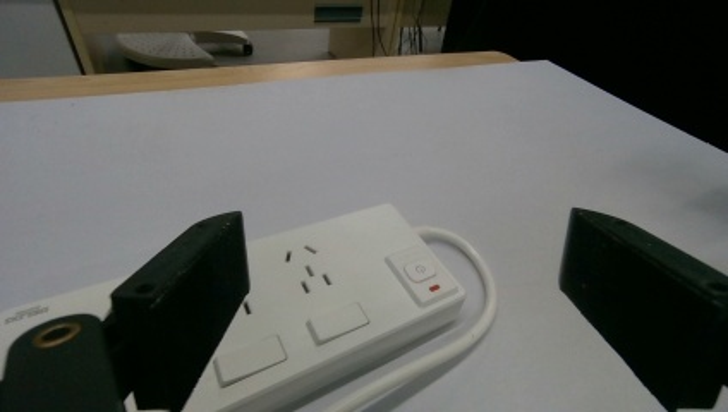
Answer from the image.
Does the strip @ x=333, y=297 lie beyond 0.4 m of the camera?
no

